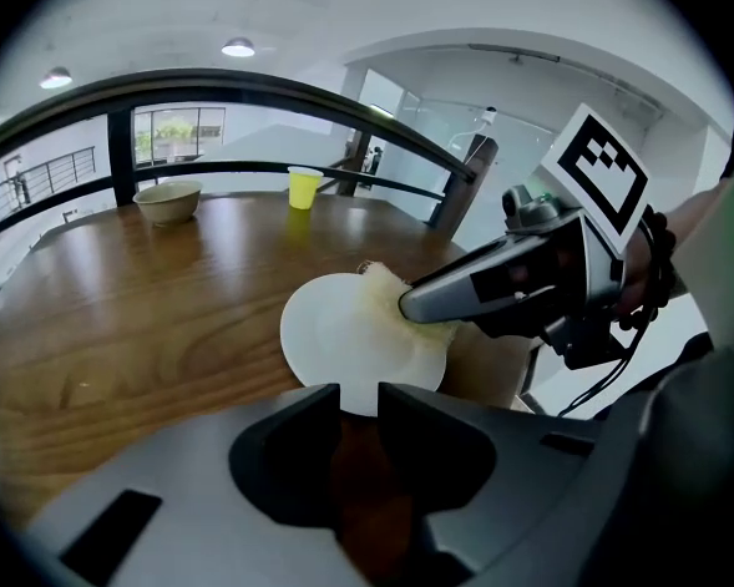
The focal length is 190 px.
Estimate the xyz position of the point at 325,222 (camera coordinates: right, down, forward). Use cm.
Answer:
(-8.1, -14.1, 35.6)

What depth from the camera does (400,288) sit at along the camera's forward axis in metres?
0.143

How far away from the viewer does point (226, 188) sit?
1.376 m

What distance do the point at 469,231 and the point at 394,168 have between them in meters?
2.086

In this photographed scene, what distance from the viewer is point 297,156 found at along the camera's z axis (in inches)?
66.14

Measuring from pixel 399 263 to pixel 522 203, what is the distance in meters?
0.220

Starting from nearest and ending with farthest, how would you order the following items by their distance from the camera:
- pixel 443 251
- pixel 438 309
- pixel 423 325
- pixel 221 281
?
pixel 438 309, pixel 423 325, pixel 221 281, pixel 443 251

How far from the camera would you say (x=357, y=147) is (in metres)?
1.889

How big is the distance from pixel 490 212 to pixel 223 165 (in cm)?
345.7

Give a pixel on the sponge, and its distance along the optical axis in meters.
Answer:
(391, 289), 0.143 meters

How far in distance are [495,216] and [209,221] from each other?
3.523m

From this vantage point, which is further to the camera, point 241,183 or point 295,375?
point 241,183

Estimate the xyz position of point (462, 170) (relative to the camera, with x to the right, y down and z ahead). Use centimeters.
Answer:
(59.0, -75.1, 97.0)

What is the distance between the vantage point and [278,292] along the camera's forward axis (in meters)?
0.186

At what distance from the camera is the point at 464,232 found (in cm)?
306.3

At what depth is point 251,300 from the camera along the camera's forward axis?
6.55 inches

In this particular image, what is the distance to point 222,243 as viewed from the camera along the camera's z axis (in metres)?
0.214

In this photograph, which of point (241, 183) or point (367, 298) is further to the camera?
point (241, 183)

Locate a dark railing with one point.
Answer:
(274, 95)
